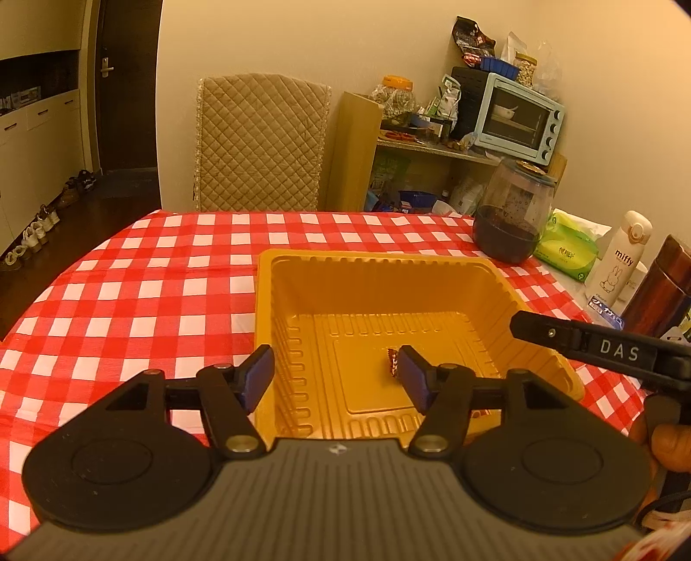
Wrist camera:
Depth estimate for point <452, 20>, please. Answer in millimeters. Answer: Approximately 980 millimeters.
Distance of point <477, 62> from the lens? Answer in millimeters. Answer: Maybe 937 millimeters.
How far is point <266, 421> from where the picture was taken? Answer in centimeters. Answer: Roughly 16.7 centimeters.
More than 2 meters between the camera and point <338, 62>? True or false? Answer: False.
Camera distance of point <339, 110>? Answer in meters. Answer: Close to 1.142 meters.
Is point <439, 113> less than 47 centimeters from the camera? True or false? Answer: False.
